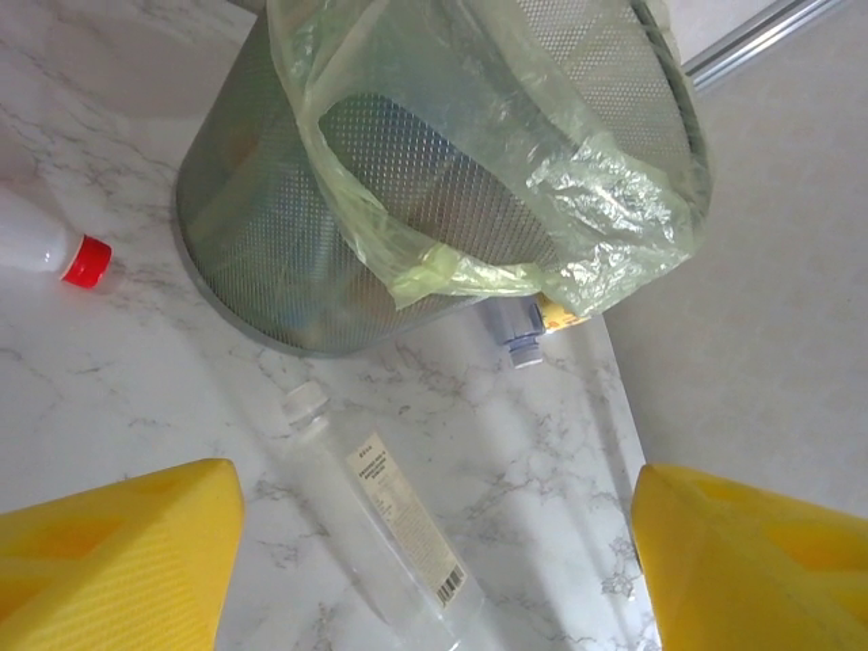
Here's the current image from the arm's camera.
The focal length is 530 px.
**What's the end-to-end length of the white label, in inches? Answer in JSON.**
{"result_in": 4.8}

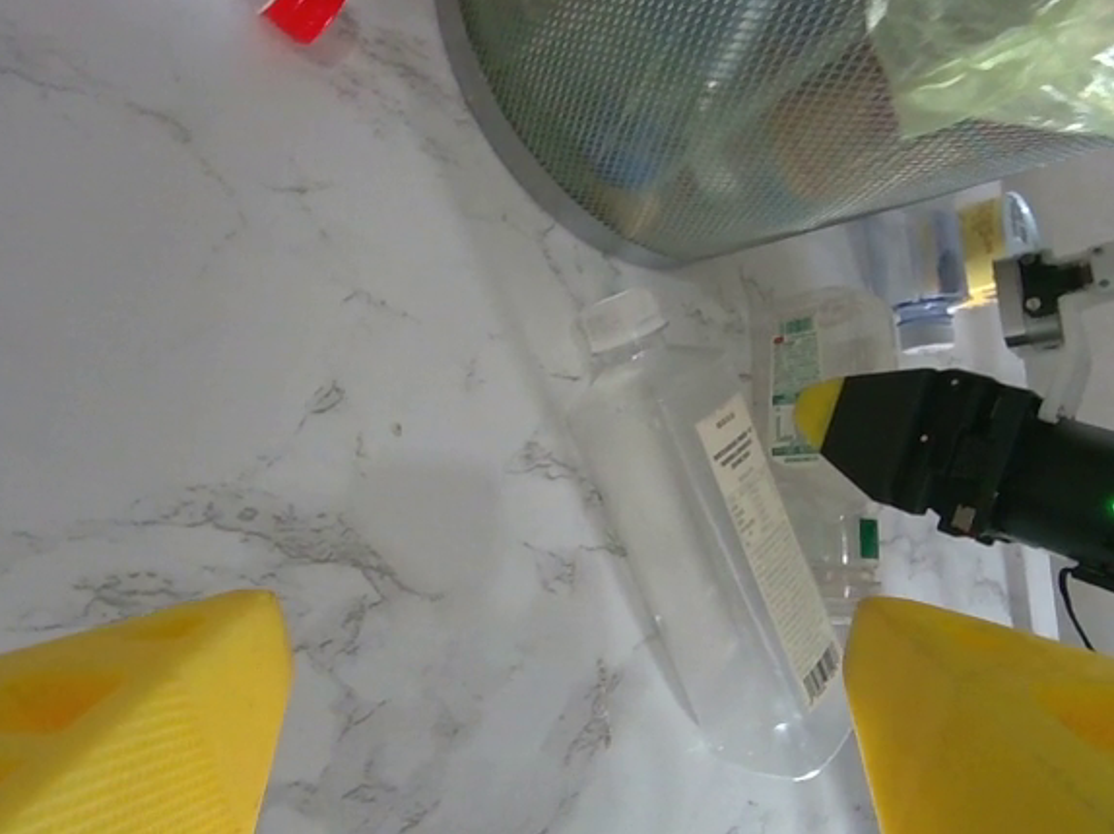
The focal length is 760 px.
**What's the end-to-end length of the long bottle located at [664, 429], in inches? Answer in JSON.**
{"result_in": 8.2}

